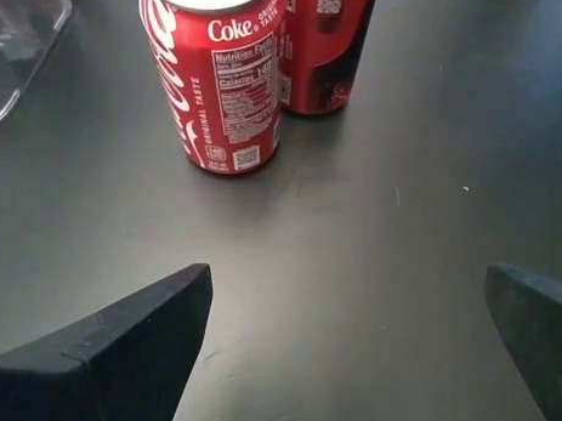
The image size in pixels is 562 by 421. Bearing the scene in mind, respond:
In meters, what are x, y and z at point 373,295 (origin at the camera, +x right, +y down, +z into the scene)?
(0.055, 0.051, 0.230)

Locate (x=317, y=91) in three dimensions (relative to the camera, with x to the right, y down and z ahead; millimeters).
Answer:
(25, -80, 264)

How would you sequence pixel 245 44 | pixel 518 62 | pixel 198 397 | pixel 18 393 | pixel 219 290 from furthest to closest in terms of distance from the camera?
pixel 518 62 → pixel 219 290 → pixel 198 397 → pixel 245 44 → pixel 18 393

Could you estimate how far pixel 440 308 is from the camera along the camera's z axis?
22.7 cm

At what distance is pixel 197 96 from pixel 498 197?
20.9cm

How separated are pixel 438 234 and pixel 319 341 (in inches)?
4.09

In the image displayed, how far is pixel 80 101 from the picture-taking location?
0.936 feet

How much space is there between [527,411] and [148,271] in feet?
0.746

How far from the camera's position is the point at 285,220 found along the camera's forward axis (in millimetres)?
250

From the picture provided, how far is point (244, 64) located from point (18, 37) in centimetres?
21.3

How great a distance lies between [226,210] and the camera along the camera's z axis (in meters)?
0.252

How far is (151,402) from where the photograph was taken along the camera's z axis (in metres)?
0.082

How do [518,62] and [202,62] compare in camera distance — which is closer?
[202,62]

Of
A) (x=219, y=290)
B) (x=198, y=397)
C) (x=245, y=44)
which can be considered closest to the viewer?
(x=245, y=44)

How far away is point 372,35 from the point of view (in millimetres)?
326

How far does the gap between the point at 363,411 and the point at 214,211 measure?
14.4 centimetres

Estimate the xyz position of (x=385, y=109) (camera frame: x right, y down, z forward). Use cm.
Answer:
(7.9, -7.6, 29.2)

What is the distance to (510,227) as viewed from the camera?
252mm

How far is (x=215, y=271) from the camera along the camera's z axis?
235 mm

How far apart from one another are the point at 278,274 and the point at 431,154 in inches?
5.56

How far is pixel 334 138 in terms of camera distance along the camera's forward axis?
0.279 m

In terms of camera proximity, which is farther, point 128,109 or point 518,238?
point 128,109

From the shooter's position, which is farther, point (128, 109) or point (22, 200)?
point (128, 109)
